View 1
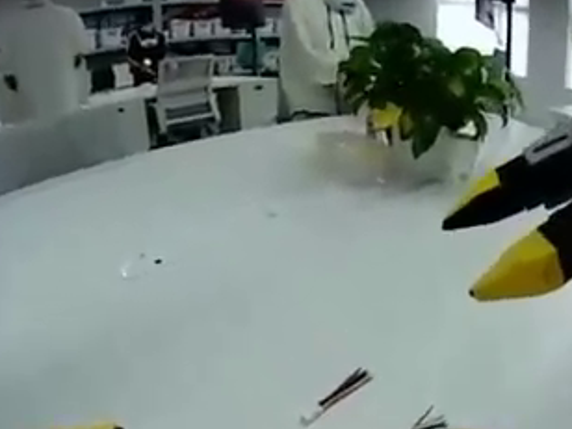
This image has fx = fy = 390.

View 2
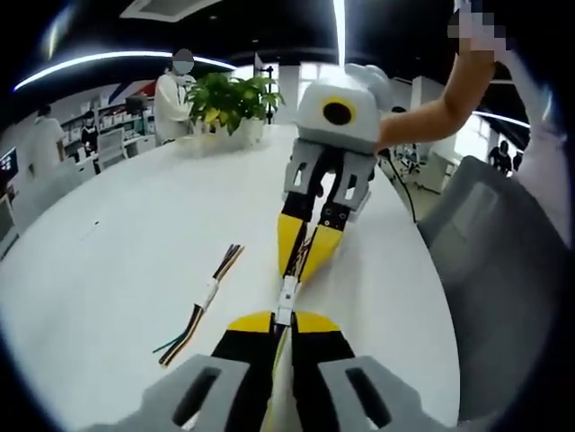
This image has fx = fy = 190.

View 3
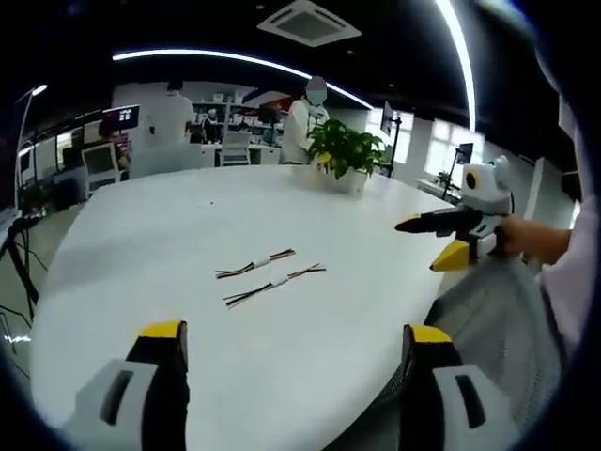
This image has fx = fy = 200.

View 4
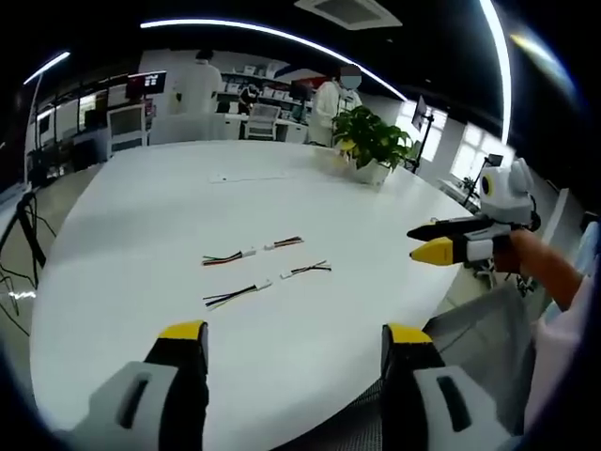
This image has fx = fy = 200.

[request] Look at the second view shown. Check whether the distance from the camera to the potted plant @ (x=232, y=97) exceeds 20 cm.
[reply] yes
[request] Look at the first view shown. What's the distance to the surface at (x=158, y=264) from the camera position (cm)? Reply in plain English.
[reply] I'd say 51.5 cm.
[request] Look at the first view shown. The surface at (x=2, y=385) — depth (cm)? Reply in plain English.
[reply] Roughly 29.3 cm from the viewpoint.
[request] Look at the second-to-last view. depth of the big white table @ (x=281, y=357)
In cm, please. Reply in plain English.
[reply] I'd estimate 18.7 cm.
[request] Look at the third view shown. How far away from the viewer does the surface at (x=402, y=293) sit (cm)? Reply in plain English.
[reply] It's 31.0 cm away.
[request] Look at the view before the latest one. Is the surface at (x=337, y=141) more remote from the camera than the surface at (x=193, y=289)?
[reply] yes
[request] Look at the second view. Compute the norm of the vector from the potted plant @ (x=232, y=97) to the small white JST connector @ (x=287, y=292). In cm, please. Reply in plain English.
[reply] ~66.1 cm
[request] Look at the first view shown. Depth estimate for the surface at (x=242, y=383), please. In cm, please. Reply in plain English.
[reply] Depth: 32.4 cm.
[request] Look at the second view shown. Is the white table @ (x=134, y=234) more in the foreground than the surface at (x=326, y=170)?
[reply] no
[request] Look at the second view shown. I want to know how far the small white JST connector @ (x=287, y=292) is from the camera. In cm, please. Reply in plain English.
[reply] Around 13.3 cm.
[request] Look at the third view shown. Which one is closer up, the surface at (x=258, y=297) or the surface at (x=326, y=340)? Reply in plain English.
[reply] The surface at (x=326, y=340), it seems.
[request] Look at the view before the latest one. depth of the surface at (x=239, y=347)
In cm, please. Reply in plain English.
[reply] It's roughly 18.9 cm from the lens.
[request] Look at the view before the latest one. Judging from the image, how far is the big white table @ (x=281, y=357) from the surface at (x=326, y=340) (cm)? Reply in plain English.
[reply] Roughly 6.0 cm.
